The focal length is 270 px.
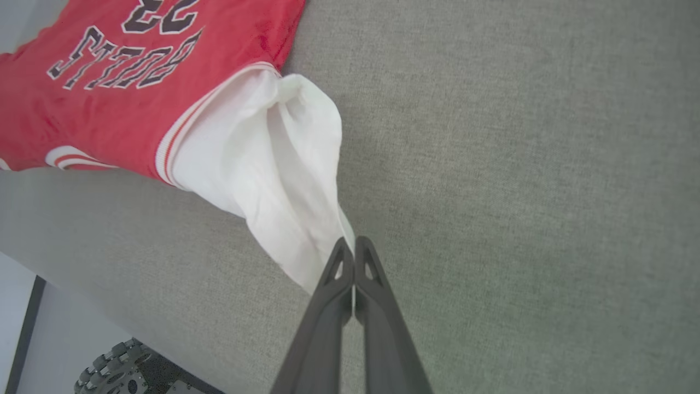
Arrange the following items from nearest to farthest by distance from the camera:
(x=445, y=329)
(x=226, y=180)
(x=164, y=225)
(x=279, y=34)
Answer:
(x=226, y=180)
(x=445, y=329)
(x=279, y=34)
(x=164, y=225)

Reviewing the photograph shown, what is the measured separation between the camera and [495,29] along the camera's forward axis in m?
0.164

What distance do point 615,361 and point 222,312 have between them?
0.230m

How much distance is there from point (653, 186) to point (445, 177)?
0.103 metres

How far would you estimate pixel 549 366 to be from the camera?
0.134 metres

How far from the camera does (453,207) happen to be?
155mm

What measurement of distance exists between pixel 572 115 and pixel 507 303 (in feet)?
0.356

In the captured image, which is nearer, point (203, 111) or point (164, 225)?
point (203, 111)

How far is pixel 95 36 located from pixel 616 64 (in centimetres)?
37.7

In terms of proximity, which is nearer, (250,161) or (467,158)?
(250,161)

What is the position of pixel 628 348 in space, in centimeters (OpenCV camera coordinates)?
(13.7, 7.4, 12.6)

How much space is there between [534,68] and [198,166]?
0.639ft

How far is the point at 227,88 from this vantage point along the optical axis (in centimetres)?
15.1

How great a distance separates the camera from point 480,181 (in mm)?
153

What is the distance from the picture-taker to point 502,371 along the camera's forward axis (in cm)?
13.9

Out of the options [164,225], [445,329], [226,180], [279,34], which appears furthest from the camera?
[164,225]

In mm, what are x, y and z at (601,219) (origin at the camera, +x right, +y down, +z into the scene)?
(130, 12, 136)

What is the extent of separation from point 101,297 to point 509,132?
34.9cm

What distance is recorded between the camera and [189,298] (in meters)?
0.203

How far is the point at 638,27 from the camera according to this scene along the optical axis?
0.145m

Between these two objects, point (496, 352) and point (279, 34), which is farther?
point (279, 34)

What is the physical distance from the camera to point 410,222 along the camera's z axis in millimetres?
161

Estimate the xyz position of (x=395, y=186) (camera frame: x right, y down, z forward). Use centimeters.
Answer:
(2.8, -0.6, 16.5)
